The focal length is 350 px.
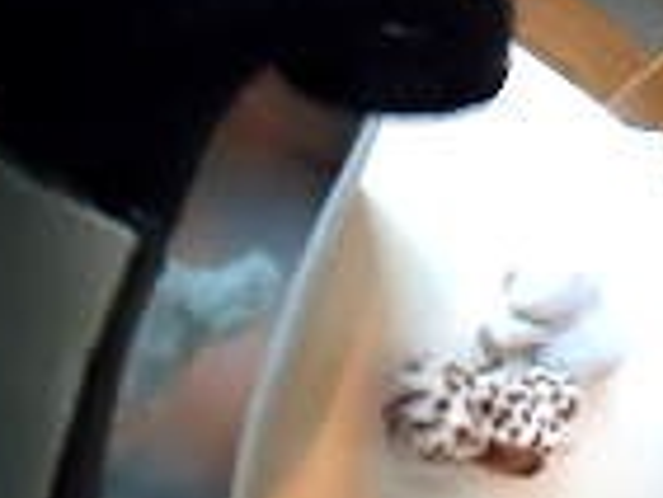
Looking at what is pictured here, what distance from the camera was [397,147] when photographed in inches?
14.63

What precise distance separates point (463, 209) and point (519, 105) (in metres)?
0.177

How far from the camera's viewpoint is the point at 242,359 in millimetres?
284

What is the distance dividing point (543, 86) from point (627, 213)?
213 millimetres

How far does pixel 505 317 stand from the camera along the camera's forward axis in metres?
0.310

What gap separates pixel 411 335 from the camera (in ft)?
1.043

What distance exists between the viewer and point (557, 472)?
0.272 meters

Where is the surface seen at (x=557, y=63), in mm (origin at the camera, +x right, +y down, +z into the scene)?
(904, -862, 1245)

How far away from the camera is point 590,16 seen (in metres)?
1.351

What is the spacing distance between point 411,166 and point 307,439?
0.933ft

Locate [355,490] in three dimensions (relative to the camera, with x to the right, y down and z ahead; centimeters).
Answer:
(0.6, 21.5, 28.0)

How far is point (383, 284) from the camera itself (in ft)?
1.092

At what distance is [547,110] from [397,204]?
0.254 meters

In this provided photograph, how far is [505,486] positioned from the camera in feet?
0.890

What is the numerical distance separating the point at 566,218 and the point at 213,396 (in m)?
0.405

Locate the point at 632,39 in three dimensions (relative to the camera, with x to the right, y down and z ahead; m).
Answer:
(1.504, -1.258, 1.317)

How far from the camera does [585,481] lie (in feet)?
0.869

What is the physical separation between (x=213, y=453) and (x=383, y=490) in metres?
0.151
